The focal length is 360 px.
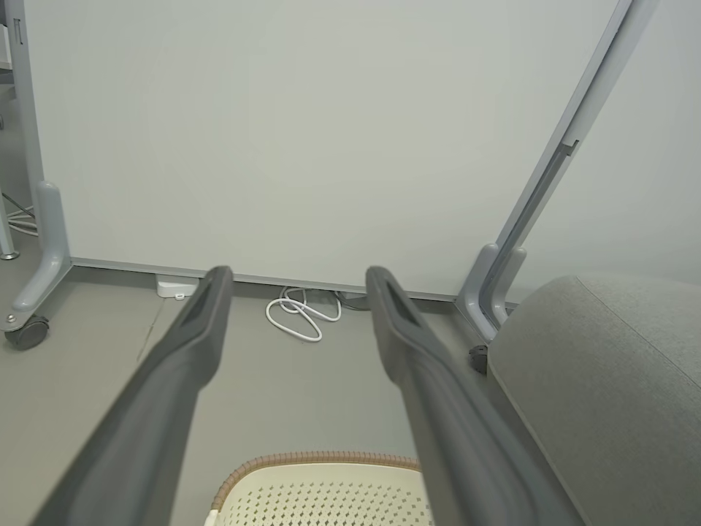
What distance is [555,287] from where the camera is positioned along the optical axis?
0.619m

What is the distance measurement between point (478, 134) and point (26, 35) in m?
0.793

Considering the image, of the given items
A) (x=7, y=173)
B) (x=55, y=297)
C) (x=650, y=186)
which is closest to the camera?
(x=55, y=297)

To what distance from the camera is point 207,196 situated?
670 mm

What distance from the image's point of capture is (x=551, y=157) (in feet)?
2.577

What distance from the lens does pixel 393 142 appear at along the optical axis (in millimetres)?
691

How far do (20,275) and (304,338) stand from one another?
643 millimetres

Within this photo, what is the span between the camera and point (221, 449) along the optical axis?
53.6 centimetres

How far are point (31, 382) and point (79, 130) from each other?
432 millimetres

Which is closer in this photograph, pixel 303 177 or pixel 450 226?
pixel 303 177

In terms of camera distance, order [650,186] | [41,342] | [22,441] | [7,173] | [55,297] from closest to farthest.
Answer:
[22,441]
[41,342]
[55,297]
[650,186]
[7,173]

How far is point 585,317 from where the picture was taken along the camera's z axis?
54.4 centimetres

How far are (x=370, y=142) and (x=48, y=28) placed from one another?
0.556 meters

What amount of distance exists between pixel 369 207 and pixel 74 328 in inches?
25.02

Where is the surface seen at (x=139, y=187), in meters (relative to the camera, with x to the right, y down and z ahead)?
(-0.399, -0.144, 0.631)

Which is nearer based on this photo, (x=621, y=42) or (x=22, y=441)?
(x=22, y=441)

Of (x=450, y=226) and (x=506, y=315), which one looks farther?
(x=506, y=315)

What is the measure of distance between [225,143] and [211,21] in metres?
0.191

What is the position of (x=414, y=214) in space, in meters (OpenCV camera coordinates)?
(0.137, -0.106, 0.791)

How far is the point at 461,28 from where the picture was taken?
60.4 cm

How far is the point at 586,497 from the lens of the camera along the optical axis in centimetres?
47.9

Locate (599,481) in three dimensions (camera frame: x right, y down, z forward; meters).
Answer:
(0.308, 0.271, 0.467)

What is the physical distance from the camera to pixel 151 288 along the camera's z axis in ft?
2.557
